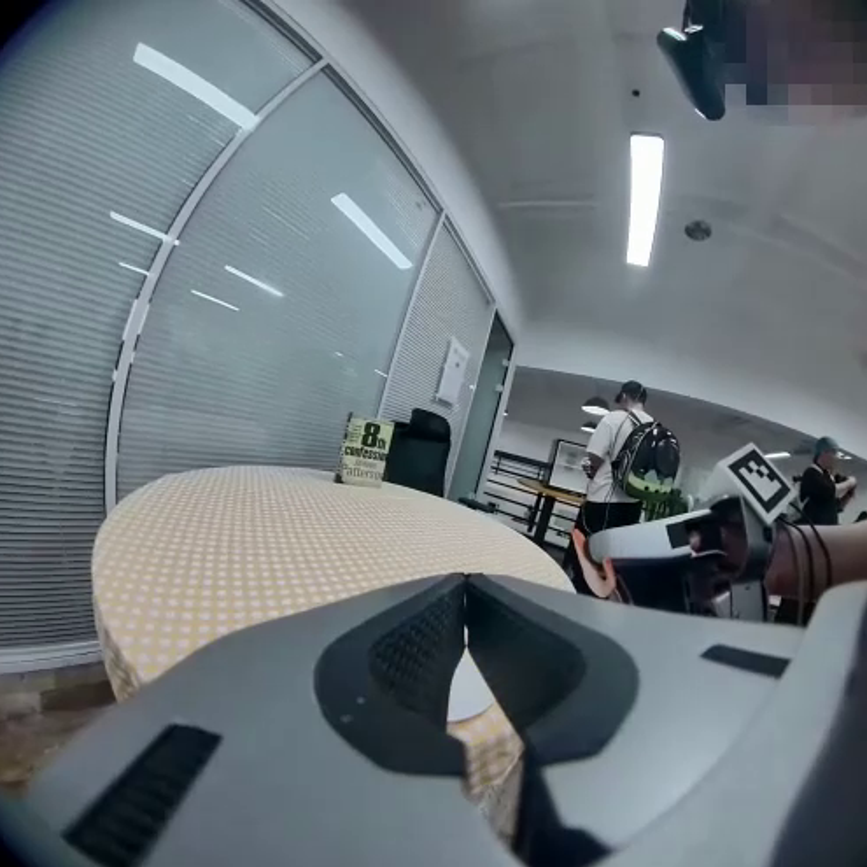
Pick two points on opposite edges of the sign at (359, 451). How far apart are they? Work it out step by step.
Actual size: about 15.9 cm
Endpoints: (342, 448), (387, 456)
Size in the image = sqrt((387 - 342)^2 + (456 - 448)^2) = 46 px
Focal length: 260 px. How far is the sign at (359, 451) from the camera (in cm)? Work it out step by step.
Distance from the camera = focal length * actual size / size in the image = 260 * 15.9 / 46 = 89.9 cm
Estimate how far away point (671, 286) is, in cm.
221.9
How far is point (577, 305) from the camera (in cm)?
280.9
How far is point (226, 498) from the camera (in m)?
0.47
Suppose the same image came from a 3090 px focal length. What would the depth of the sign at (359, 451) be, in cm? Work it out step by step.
Distance from the camera = focal length * actual size / size in the image = 3090 * 15.9 / 46 = 1068.1 cm
